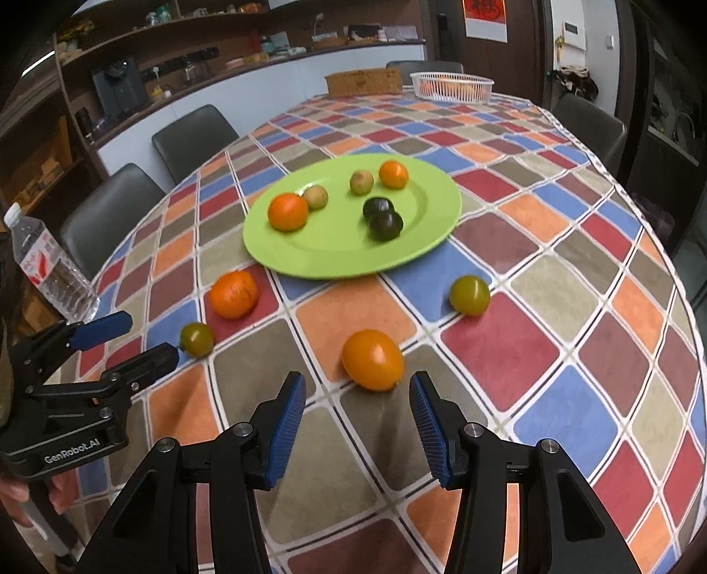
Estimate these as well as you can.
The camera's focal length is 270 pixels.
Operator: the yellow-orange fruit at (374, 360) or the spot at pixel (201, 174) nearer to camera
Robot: the yellow-orange fruit at (374, 360)
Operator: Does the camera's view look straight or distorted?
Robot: The view looks distorted by a wide-angle lens, with the table's edges curving outward.
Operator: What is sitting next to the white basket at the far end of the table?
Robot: A brown woven basket is next to the white one.
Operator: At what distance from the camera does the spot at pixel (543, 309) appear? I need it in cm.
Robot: 17.0 cm
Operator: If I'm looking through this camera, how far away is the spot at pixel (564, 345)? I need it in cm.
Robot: 15.0 cm
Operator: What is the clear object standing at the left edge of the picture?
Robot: A plastic bottle
